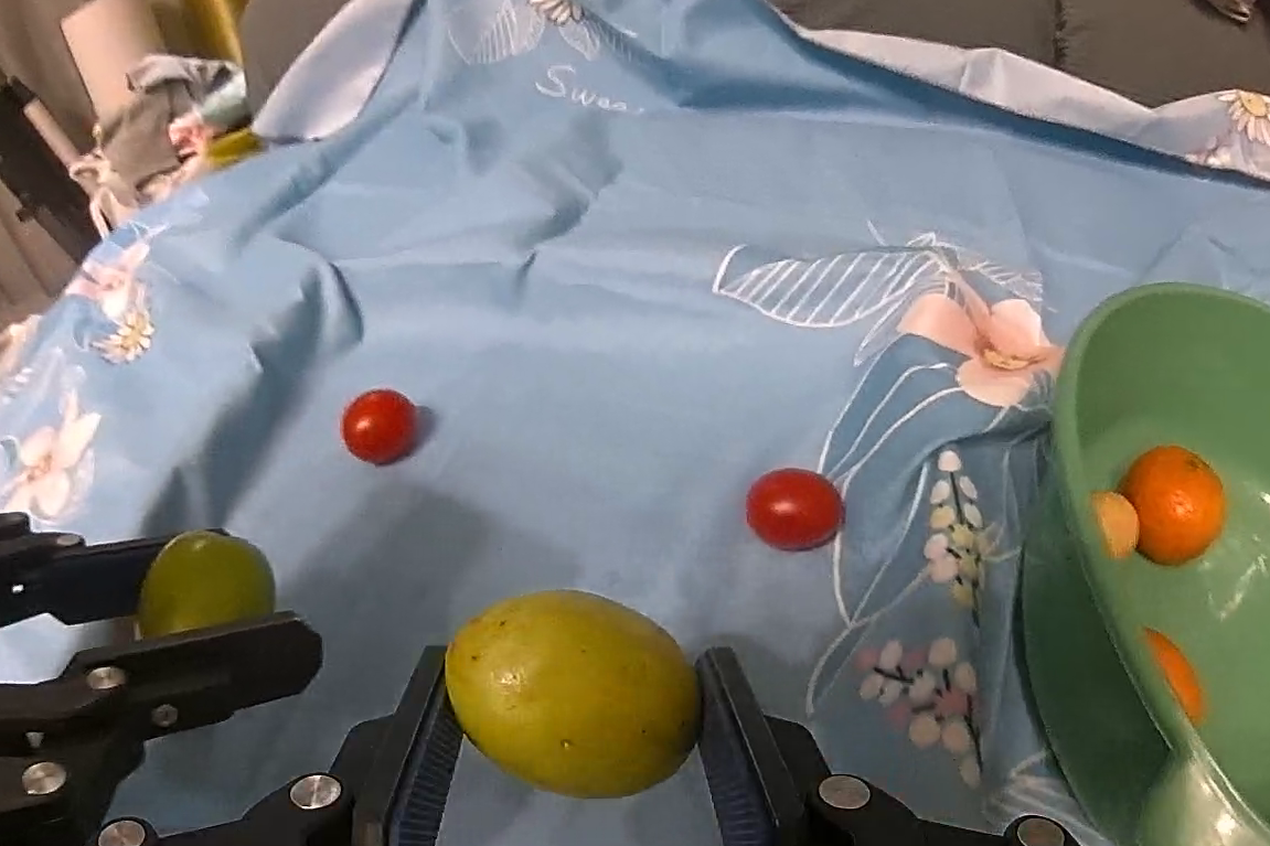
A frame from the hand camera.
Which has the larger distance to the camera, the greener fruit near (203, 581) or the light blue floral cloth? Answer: light blue floral cloth
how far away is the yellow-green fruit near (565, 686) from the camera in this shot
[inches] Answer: 4
